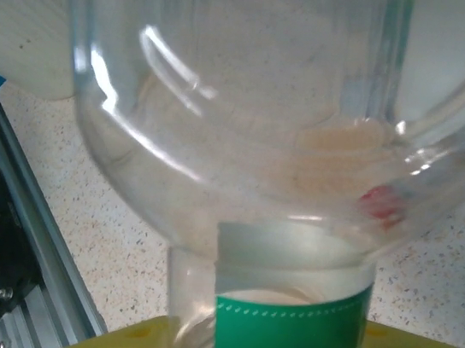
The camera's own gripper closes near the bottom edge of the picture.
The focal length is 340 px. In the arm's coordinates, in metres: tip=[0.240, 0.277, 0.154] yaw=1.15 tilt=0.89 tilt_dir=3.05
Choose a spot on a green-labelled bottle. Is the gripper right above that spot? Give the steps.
Green-labelled bottle: pixel (283, 342)
Spot straight below the gripper: (336, 334)
Offset right in the image ≈ 0.020 m (as if seen from straight overhead; perspective puts the point's pixel left of the landing spot)
Offset up in the image ≈ -0.002 m
Image right, in the arm's axes = (cos(yaw), sin(yaw)) = (cos(1.15), sin(1.15)) = (0.408, 0.913)
Image up, in the arm's axes = (-sin(yaw), cos(yaw)) = (-0.913, 0.408)
Move = offset right × image right + offset up × image up = 0.020 × (0.408, 0.913) + (-0.002) × (-0.913, 0.408) = (0.010, 0.017) m
New position = tip + move = (0.240, 0.277) + (0.010, 0.017) = (0.250, 0.294) m
Length of the move = √(0.010² + 0.017²) = 0.01972 m
Lined up (within 0.02 m)? 0.01972 < 0.02, so yes
